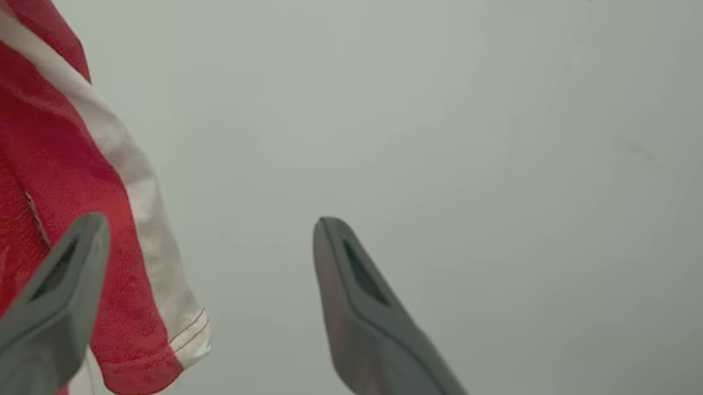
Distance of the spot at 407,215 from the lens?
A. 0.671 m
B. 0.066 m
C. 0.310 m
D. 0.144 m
A.
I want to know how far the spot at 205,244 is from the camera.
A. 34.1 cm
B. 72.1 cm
B.
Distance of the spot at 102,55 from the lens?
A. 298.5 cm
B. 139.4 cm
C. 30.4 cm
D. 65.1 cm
D.
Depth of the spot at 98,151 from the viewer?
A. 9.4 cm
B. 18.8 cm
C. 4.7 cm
B.
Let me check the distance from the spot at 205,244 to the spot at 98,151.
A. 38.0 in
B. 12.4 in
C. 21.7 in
C.
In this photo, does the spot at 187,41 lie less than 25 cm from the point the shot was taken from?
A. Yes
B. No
B.
